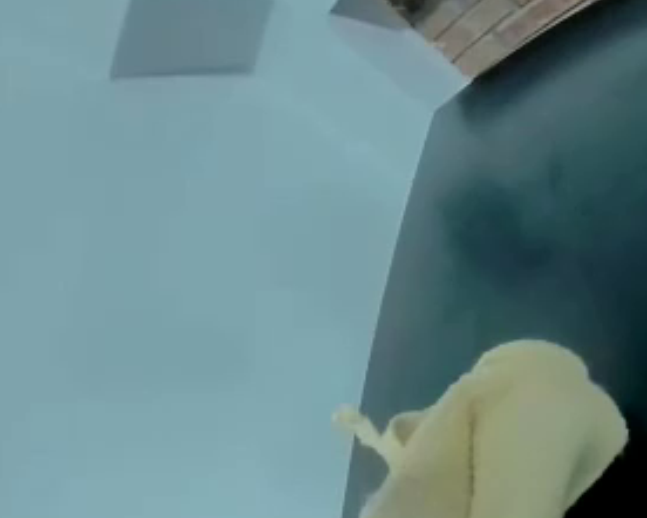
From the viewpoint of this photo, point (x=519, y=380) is 0.077 m away.
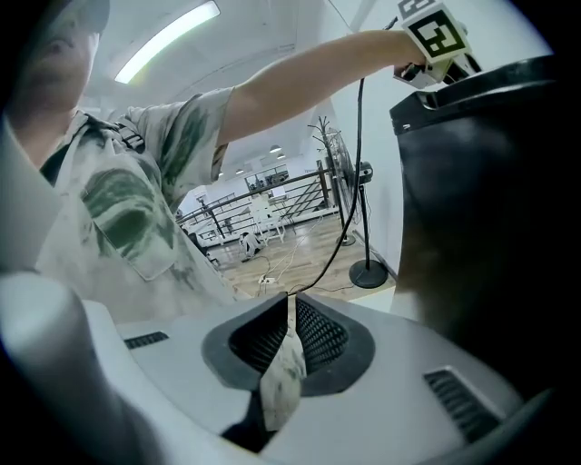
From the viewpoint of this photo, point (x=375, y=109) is 0.803 m away.
